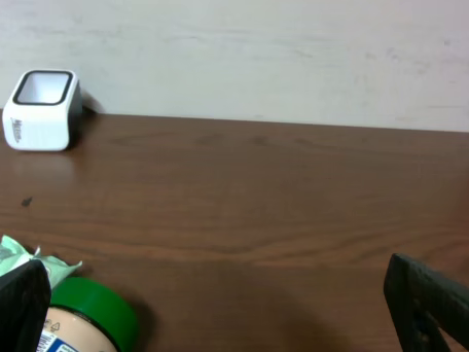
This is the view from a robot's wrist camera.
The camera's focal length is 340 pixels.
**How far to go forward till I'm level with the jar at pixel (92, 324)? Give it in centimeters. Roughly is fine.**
Approximately 7 cm

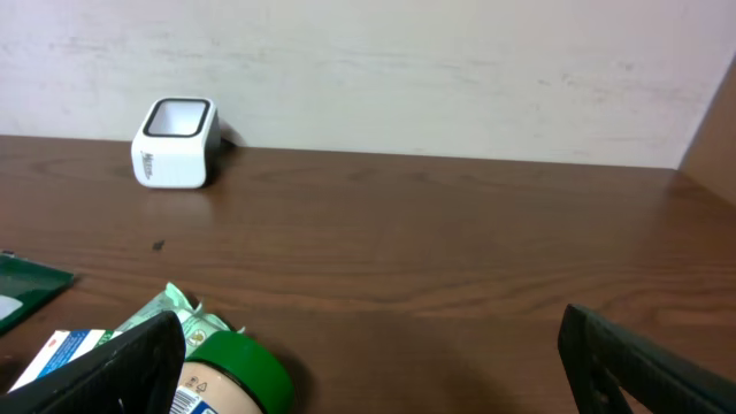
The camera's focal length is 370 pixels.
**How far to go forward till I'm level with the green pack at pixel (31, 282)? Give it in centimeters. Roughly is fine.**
Approximately 19 cm

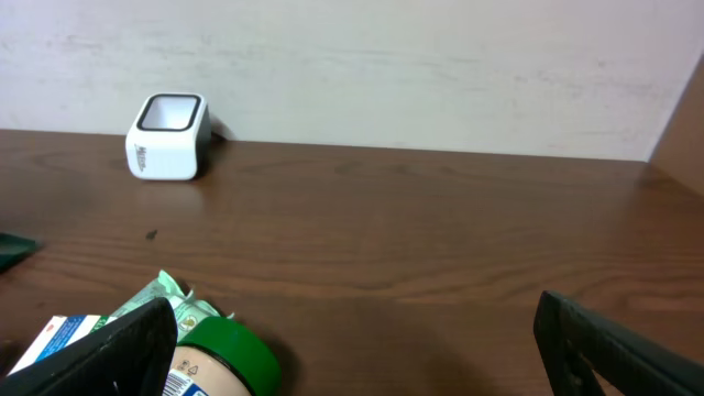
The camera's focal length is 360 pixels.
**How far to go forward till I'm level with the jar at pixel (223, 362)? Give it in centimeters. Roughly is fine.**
Approximately 7 cm

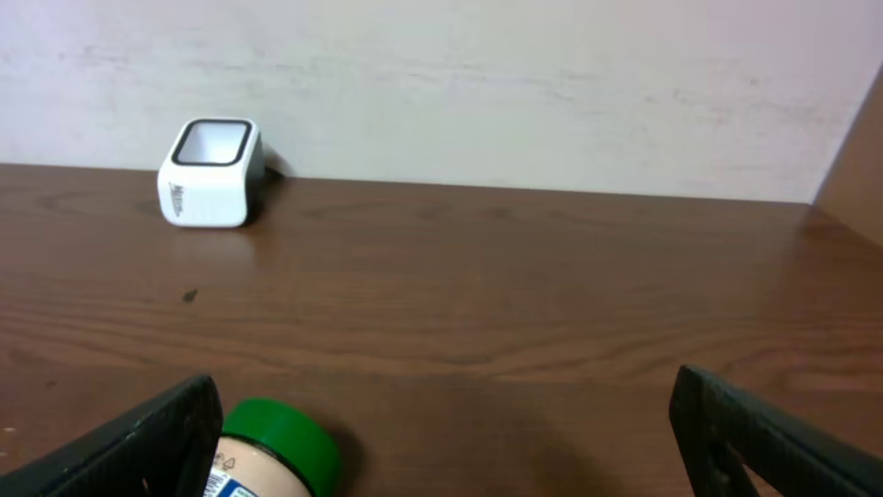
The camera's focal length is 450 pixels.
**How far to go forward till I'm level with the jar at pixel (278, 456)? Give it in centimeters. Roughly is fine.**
Approximately 7 cm

